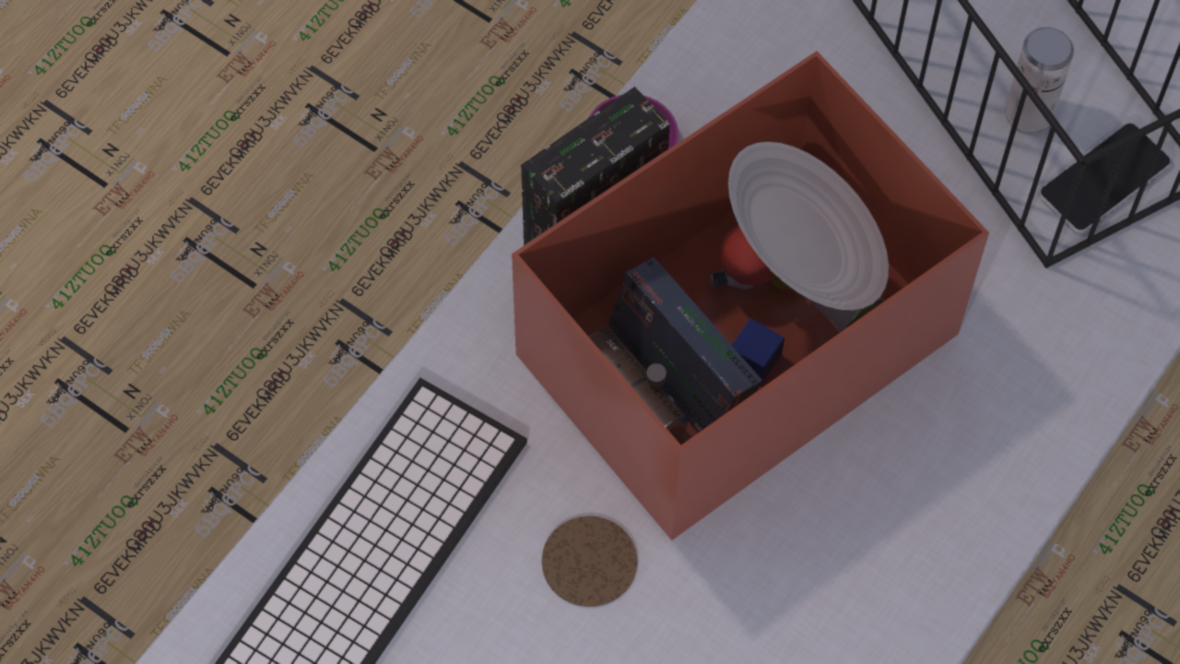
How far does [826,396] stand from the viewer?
2547mm

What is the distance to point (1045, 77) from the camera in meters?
2.689

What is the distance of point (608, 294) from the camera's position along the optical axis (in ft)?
8.853

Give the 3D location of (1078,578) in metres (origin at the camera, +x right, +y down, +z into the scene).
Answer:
(0.609, 0.308, 3.221)

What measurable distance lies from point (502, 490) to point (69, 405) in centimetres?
92.3

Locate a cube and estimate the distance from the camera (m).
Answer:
(759, 348), 2.626 m

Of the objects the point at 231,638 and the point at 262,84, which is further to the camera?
the point at 262,84

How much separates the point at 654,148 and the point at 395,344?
87.8 centimetres

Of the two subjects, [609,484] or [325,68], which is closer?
[609,484]

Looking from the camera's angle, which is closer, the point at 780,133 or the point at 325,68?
the point at 780,133

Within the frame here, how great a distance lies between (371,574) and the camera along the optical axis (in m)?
2.543

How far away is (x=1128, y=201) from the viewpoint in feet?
9.043

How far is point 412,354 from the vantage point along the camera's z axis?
8.756 feet

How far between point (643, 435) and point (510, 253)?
35.4 centimetres

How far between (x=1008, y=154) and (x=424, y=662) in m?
0.798

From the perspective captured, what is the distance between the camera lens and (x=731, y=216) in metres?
2.741

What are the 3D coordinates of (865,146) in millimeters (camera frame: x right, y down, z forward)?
(277, -187, 2601)

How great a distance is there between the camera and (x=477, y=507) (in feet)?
8.461

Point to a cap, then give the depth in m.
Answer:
(656, 375), 2.583 m
